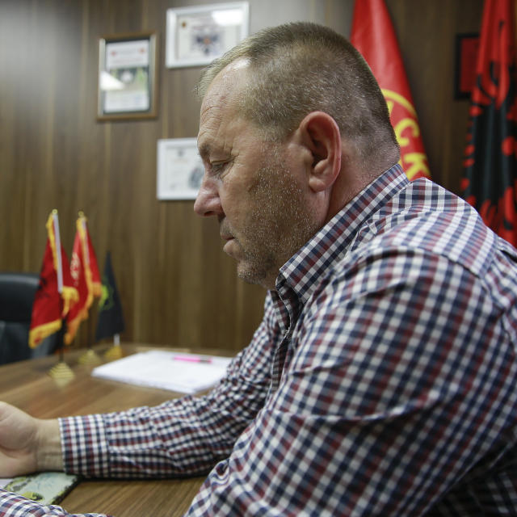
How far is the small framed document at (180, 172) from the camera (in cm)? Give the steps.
Edges: (180, 138), (180, 200)
Physical size across the line of sight: about 30.3 cm
Size in pixels = 200 - 138 = 62 px
Focal length: about 490 px
Depth = focal length * physical size / size in pixels = 490 * 30.3 / 62 = 239.5 cm
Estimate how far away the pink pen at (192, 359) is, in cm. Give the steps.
Edges: (173, 357), (211, 360)
Physical size across the line of sight: about 13.2 cm
Size in pixels = sqrt((211 - 173)^2 + (360 - 357)^2) = 38 px
Depth = focal length * physical size / size in pixels = 490 * 13.2 / 38 = 170.2 cm
